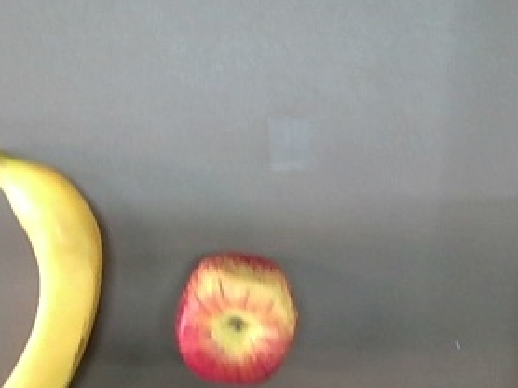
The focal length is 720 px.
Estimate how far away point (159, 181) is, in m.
0.434
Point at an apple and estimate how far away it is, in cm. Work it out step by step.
Location: (235, 318)
Edge pixels: (178, 307), (295, 331)
Size in the image = √((295 - 178)² + (331 - 307)²) = 119 px
True size ≈ 6.5 cm
Distance from the camera = focal length · true size / size in the image = 720 · 6.5 / 119 = 39.3 cm
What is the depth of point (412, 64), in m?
0.422
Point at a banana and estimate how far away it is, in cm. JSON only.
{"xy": [58, 221], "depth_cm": 40.8}
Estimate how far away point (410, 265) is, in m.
0.442
